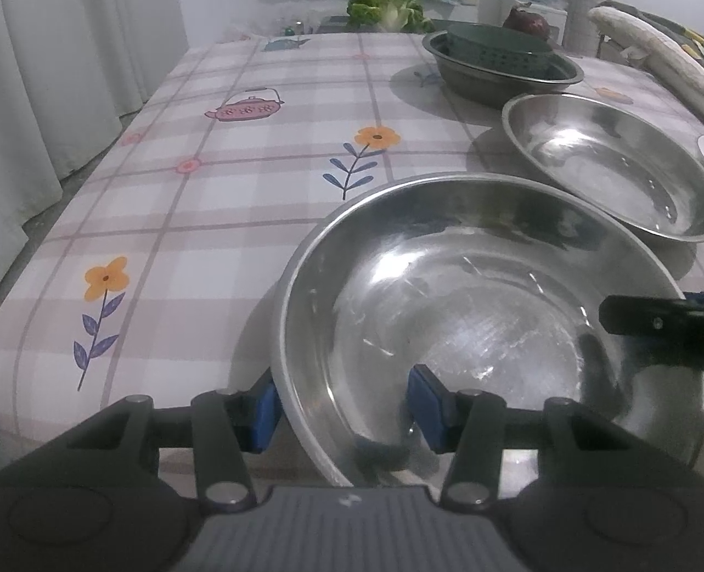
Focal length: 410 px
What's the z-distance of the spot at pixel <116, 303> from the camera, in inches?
about 7.8 in
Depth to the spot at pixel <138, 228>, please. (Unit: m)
about 0.241 m
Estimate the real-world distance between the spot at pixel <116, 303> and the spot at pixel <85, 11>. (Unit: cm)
about 161.5 cm
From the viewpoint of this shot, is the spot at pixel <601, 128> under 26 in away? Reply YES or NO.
YES
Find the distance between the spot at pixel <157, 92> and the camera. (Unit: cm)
about 41.2 cm
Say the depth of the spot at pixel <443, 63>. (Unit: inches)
about 13.1 in
